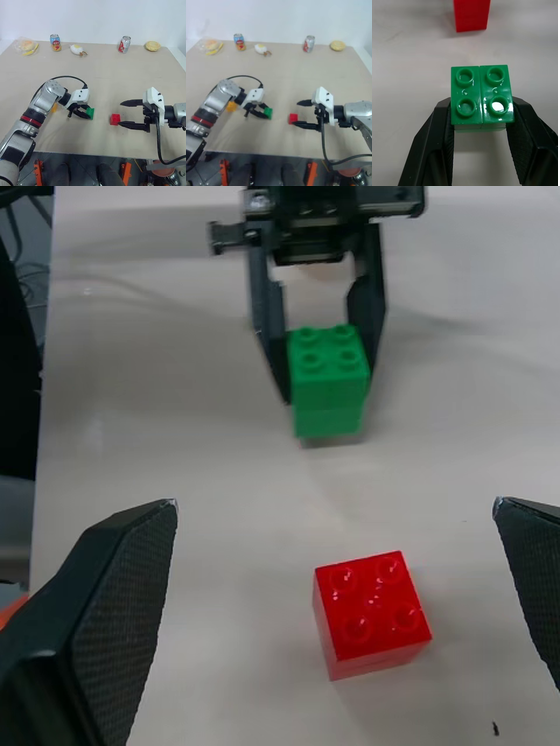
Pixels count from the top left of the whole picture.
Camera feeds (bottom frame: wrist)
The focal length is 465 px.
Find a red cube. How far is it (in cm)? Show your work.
Pixel: (372, 611)
Edge pixels: (358, 559), (383, 668)
Size in the image = √((383 - 358)² + (668 - 559)²) = 112 px
Actual size ≈ 3.7 cm
Distance from the camera = focal length × actual size / size in the image = 465 × 3.7 / 112 = 15.4 cm
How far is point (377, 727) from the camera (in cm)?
14.8
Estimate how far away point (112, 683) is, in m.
0.066
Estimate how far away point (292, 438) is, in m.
0.219
